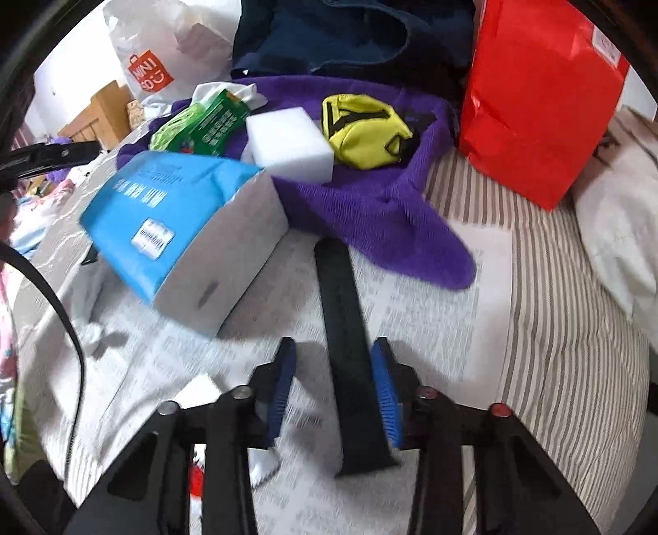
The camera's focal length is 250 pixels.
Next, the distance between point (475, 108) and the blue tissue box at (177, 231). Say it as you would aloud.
Twenty-two centimetres.
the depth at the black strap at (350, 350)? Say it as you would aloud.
Twelve centimetres.
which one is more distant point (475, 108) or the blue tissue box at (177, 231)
Point (475, 108).
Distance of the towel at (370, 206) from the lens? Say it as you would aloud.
Twelve centimetres.
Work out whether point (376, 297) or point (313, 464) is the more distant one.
Point (376, 297).
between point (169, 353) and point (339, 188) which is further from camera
Point (339, 188).
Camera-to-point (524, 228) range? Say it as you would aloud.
Sixteen centimetres.
